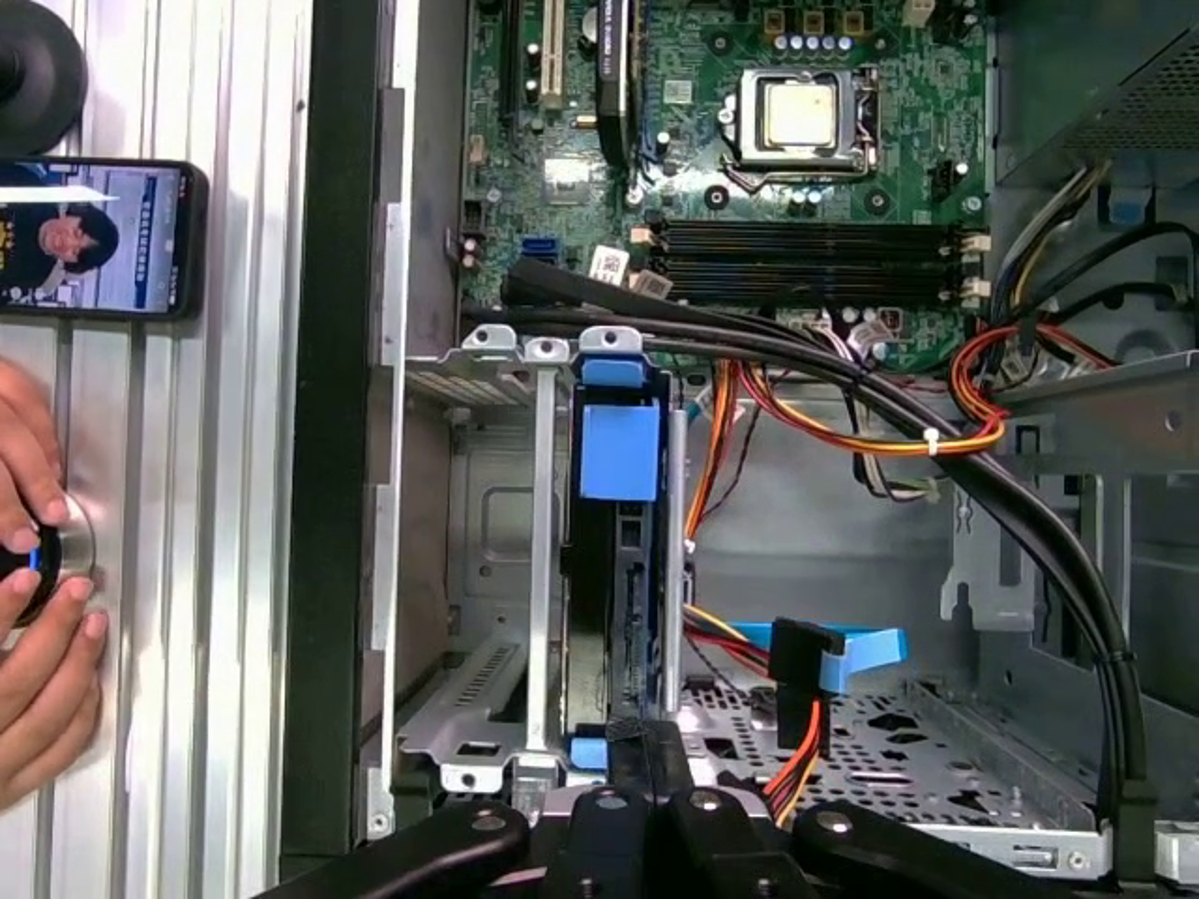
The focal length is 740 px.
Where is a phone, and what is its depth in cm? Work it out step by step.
Location: (102, 235)
Edges: (100, 317), (105, 159)
Apparent size = √((105 - 100)² + (317 - 159)²) = 158 px
True size ≈ 7.9 cm
Distance = focal length · true size / apparent size = 740 · 7.9 / 158 = 37.0 cm
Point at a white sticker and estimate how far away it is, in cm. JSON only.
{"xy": [609, 263], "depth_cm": 27.7}
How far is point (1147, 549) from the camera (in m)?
0.290
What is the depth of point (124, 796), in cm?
36.7
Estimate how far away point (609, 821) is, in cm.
10.8
